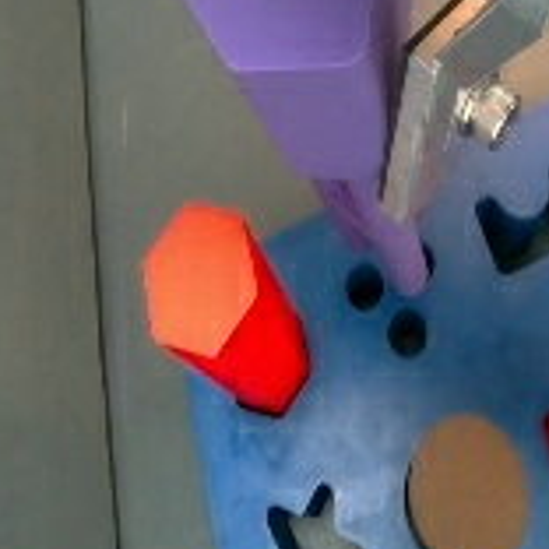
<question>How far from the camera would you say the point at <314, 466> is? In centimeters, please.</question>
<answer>Approximately 26.0 cm</answer>
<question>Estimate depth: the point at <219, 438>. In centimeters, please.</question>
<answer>Approximately 27.3 cm</answer>
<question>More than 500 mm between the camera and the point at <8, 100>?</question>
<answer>Nope</answer>
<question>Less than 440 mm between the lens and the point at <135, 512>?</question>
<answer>Yep</answer>
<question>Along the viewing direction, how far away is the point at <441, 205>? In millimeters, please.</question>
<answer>Approximately 275 mm</answer>
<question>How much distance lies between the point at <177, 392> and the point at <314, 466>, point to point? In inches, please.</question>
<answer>Approximately 4.3 in</answer>
